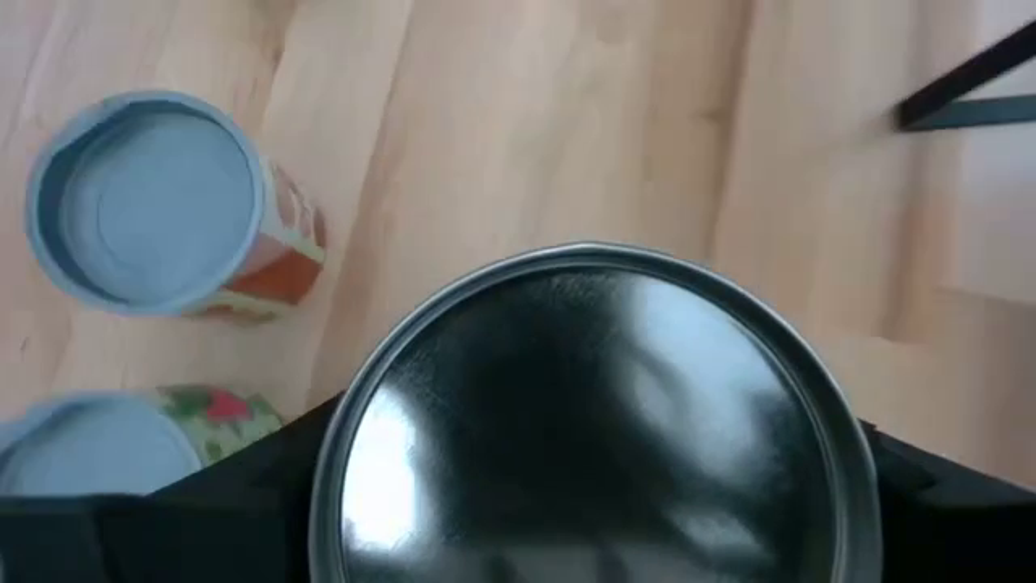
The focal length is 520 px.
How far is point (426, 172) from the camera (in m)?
0.20
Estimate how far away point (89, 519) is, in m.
0.03
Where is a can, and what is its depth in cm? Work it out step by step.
Pixel: (178, 232)
Endpoints: (172, 314), (182, 94)
Apparent span = √((182 - 172)² + (314 - 94)²) = 220 px
Actual span ≈ 6.1 cm
Distance = focal length · actual span / apparent span = 520 · 6.1 / 220 = 14.4 cm
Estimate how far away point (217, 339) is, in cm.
19.1
